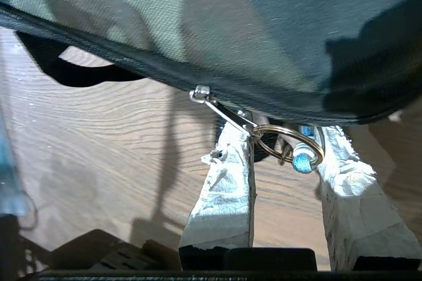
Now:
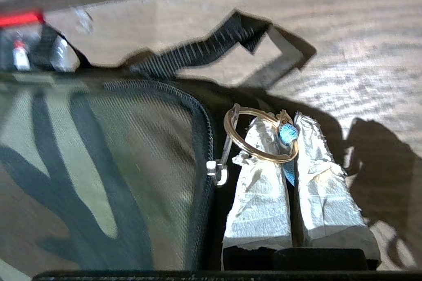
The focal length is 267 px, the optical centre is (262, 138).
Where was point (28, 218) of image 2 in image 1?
out of view
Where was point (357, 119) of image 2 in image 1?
out of view
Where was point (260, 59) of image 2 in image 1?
out of view
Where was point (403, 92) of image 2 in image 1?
out of view
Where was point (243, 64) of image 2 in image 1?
out of view
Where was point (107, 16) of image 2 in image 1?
out of view
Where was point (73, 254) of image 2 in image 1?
out of view
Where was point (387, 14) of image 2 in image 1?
out of view
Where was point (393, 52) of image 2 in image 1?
out of view
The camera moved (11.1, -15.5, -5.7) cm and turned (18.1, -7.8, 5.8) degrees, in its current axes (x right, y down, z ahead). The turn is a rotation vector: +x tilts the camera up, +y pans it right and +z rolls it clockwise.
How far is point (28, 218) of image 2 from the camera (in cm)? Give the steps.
In image 1: out of view, so can't triangulate
Depth ~ 16.3 cm
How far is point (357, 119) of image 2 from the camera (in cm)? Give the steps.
In image 1: out of view, so can't triangulate
Depth ~ 24.1 cm
